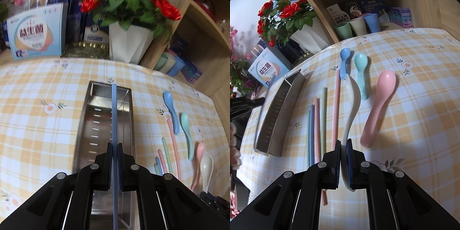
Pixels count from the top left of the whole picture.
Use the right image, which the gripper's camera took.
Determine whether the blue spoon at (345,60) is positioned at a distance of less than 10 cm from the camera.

No.

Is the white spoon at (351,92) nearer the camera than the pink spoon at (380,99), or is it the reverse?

The white spoon.

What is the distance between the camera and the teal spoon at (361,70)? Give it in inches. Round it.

9 in.

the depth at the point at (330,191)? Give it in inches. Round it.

5 in.

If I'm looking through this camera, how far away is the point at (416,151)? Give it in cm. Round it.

12 cm.

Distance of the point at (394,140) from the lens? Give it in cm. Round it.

14 cm.

